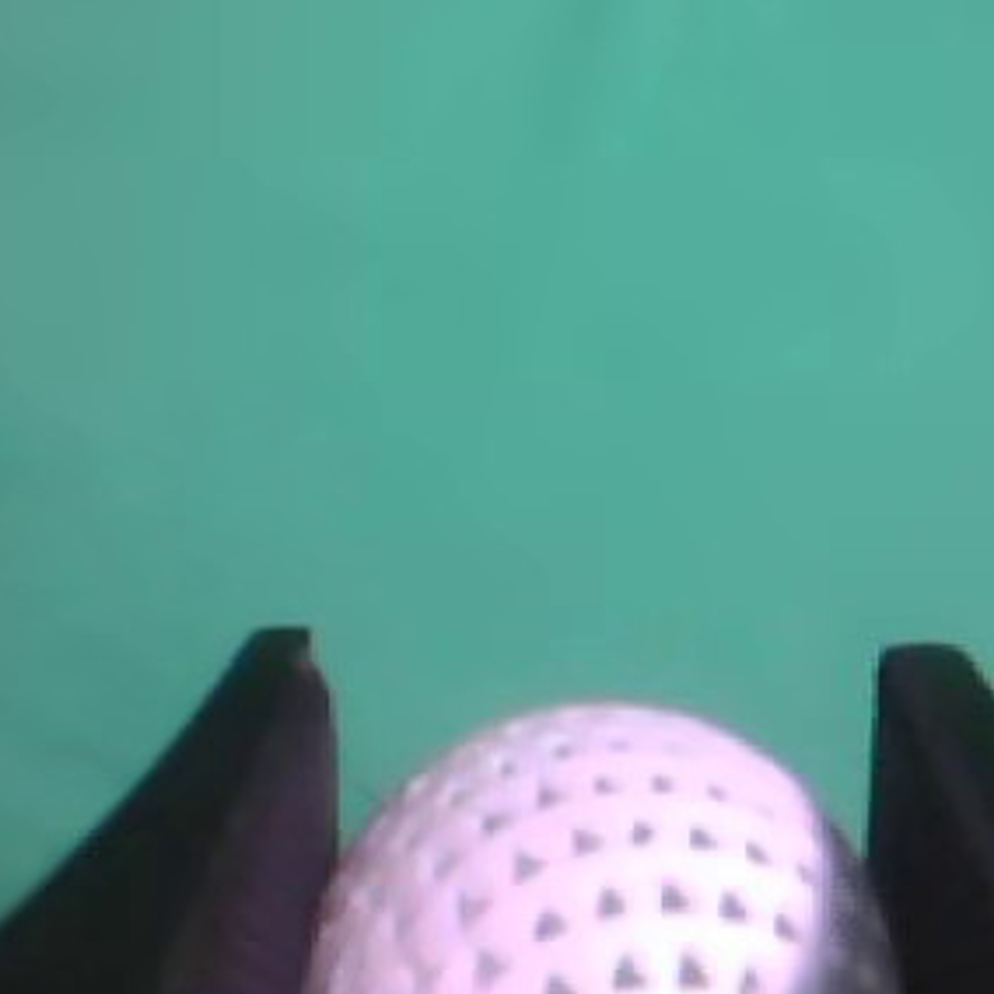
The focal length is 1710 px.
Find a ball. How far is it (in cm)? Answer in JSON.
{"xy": [600, 953], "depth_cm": 9.7}
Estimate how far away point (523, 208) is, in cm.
30.7
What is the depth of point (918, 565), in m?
0.28
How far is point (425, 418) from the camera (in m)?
0.30
